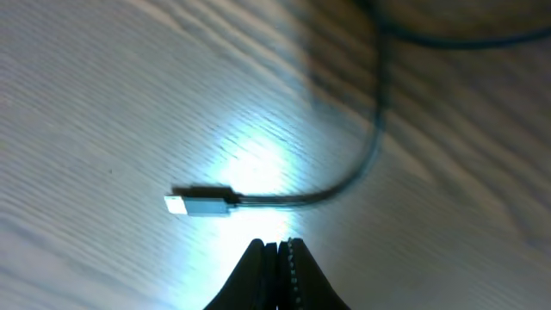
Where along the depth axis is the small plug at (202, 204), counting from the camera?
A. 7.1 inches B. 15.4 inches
A

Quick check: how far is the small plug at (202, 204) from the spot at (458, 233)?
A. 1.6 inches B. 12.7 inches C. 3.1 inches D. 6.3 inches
D

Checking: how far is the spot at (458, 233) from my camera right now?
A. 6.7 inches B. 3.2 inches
A

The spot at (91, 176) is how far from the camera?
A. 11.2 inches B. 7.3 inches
B

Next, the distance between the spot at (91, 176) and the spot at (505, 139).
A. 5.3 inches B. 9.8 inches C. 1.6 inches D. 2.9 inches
B

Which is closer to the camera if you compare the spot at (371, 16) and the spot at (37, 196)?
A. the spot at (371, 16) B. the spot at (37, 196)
A

